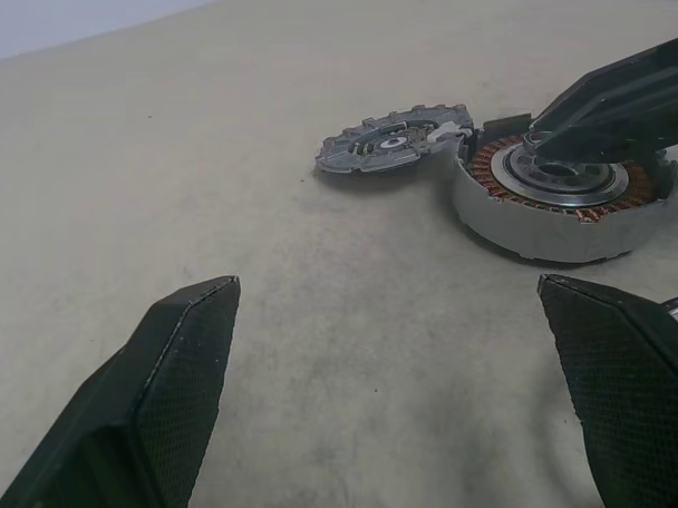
**If I'm looking through this camera, how far away is the spot at pixel (461,381), in meters? Digits only.**
0.123

**If I'm looking through this camera, how far away is the spot at pixel (115,274), in meters? Digits only.**
0.171

**If I'm looking through this camera, how far away is the spot at pixel (240,450), in meters? Digits only.**
0.112

**If I'm looking through this camera, how far away is the spot at pixel (419,438), in meters? Digits only.**
0.112

**If I'm looking through this camera, how far away is the spot at pixel (368,400), in meters? Digits only.**
0.122

**If I'm looking through this camera, how far away is the spot at pixel (288,389), in meters? Digits only.**
0.126

